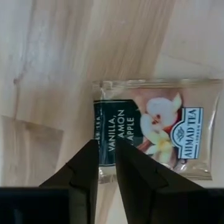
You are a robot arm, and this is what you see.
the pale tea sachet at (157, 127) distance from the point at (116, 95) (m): 0.032
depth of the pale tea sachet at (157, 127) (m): 0.127
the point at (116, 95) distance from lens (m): 0.122
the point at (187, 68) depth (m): 0.124
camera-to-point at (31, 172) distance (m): 0.131
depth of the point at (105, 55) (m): 0.118
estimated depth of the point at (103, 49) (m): 0.117
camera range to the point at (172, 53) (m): 0.121
